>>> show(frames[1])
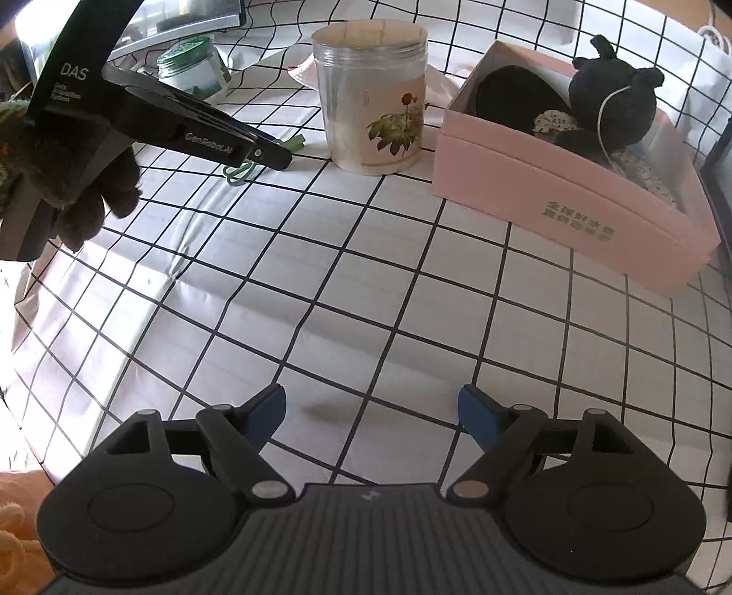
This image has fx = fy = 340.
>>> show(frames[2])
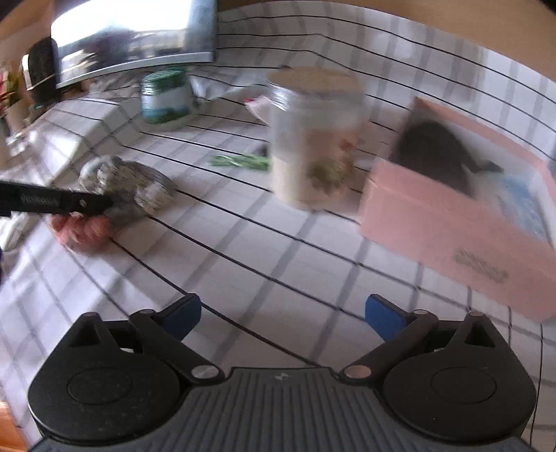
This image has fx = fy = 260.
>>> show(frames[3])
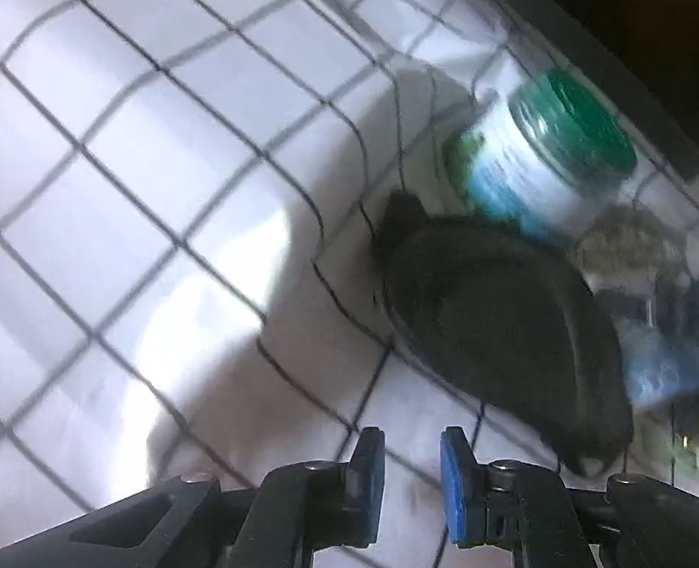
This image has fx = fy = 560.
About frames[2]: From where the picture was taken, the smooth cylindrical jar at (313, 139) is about 0.157 m away.
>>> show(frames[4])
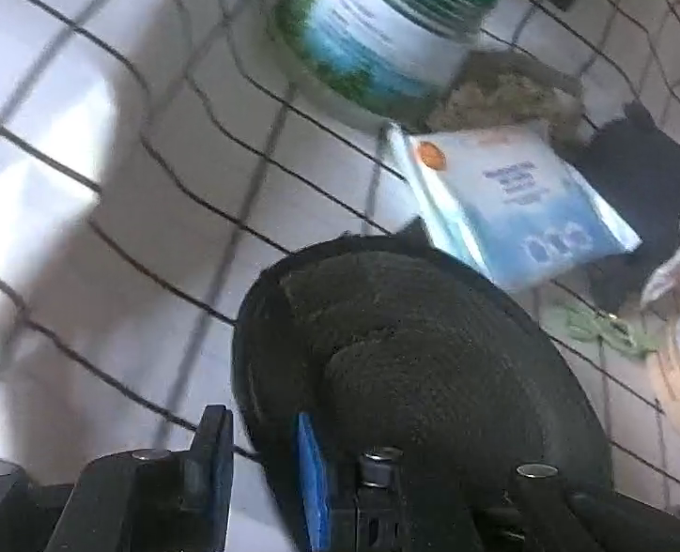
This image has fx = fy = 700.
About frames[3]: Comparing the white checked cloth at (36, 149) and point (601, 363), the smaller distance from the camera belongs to the white checked cloth at (36, 149).
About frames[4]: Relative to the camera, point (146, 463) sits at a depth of 0.095 m.
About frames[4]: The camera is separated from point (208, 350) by 0.202 m.
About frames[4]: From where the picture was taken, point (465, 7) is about 0.273 m away.
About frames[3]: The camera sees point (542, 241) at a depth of 0.252 m.
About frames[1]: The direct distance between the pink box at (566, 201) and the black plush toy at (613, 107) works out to 0.087 m.
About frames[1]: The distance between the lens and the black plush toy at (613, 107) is 0.148 m.
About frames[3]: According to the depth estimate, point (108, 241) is 0.160 m from the camera.
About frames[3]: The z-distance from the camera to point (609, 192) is 0.244 m.
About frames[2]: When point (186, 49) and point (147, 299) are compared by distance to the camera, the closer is point (147, 299).
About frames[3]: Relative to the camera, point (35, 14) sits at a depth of 0.161 m.
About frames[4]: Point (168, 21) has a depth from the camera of 0.215 m.
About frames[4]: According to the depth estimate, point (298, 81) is 0.299 m from the camera.
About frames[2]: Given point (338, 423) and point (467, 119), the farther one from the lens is point (467, 119).
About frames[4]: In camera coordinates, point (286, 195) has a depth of 0.260 m.
